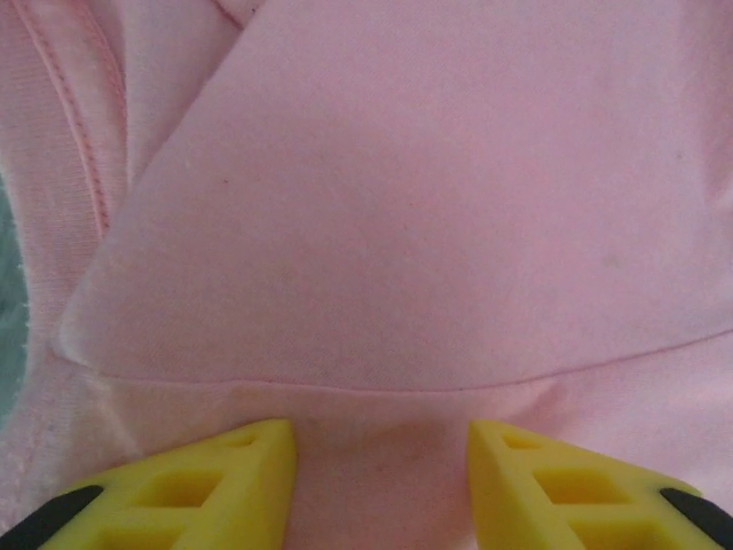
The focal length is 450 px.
the 3d offset from hand to the pink cloth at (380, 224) in hand frame

0.0 cm right, 4.0 cm up and 2.2 cm forward from the fingertips.

